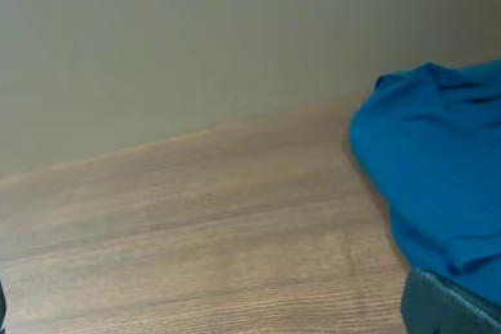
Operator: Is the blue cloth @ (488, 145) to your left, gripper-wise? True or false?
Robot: False.
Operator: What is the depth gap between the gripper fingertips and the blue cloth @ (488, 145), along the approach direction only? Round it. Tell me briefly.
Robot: Approx. 26cm.
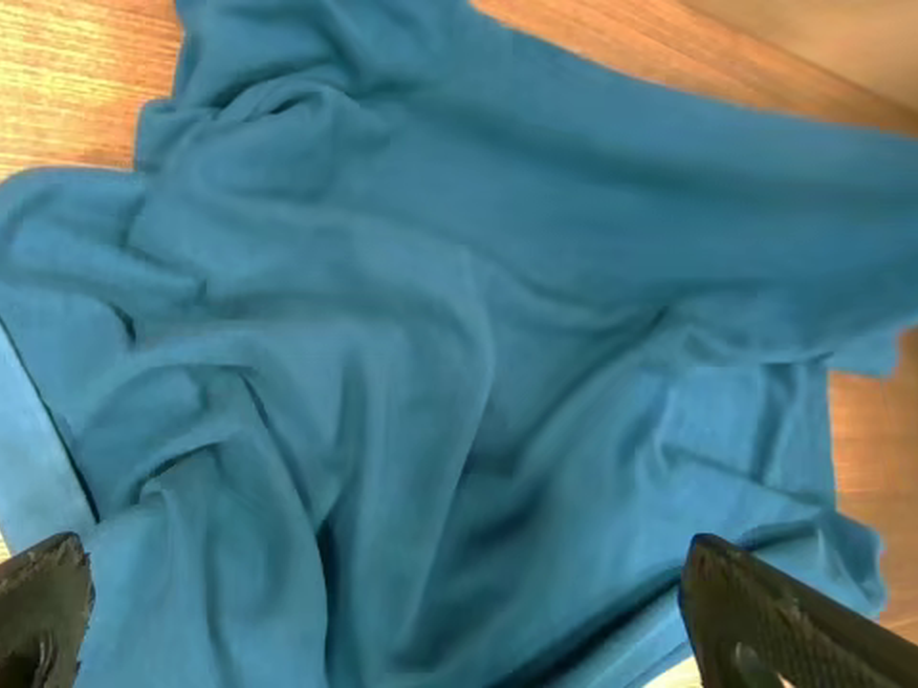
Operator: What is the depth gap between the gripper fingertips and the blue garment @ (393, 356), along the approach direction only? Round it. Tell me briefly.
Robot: Approx. 20cm.
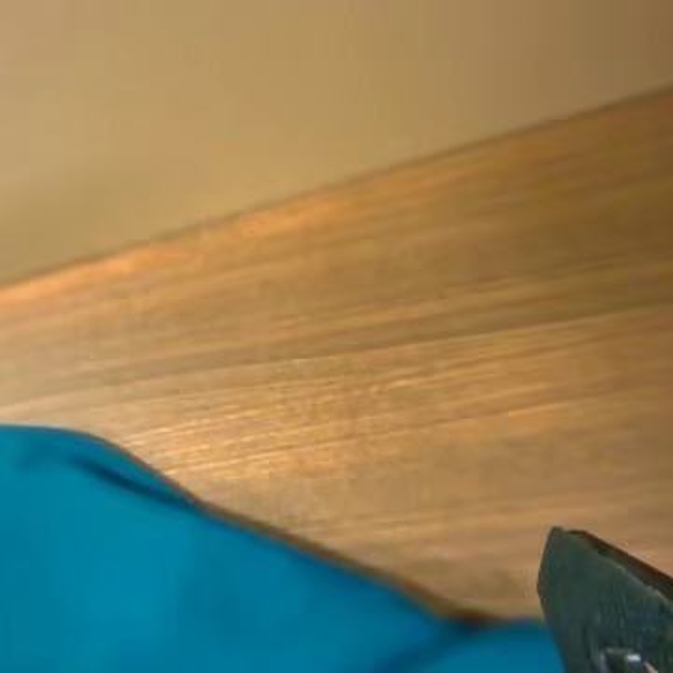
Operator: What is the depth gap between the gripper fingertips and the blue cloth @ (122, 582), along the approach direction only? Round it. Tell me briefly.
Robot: Approx. 17cm.
